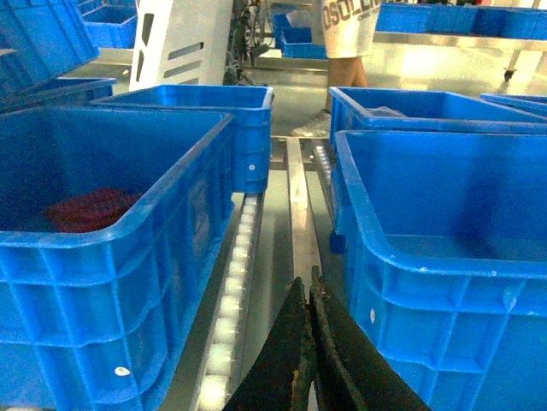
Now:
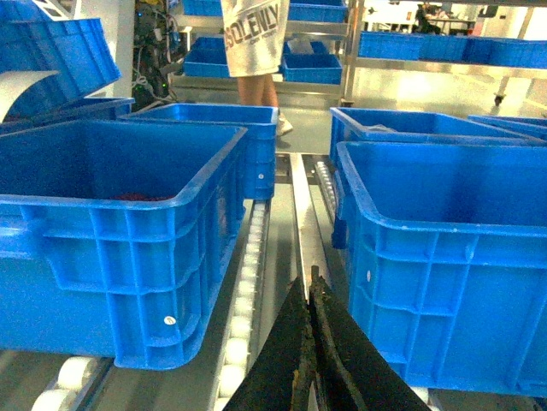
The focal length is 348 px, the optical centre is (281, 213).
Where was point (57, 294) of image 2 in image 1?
out of view
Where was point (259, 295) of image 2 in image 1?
[245, 313]
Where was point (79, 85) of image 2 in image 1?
[48, 64]
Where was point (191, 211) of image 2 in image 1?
[142, 237]
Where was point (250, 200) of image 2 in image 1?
[241, 194]
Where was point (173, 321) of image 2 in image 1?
[127, 372]
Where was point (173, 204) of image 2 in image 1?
[108, 237]
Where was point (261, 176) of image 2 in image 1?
[252, 167]
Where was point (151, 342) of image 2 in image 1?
[100, 398]
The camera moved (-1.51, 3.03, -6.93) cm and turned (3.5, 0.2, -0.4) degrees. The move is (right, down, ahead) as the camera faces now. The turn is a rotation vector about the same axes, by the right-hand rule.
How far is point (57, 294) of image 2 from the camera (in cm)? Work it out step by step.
Match in image 1: out of view, so can't triangulate
Estimated depth ≈ 29.3 cm
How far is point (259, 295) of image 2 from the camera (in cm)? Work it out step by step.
Match in image 1: (245, 313)
Lens distortion: small
Without the rotation = (245, 313) rotated by (-3.5, -0.2, 0.4) degrees = (242, 336)
Shift in y = 336 − 295 = 41 px
Pixels from centre = 336 − 213 = 123 px
Depth = (focal length × move down − pixels from centre × move ahead) / shift = (348 × 3.03 − 123 × (-6.93)) / 41 = (1054.44 − (-852.39)) / 41 = 1906.83 / 41 = 46.5 cm
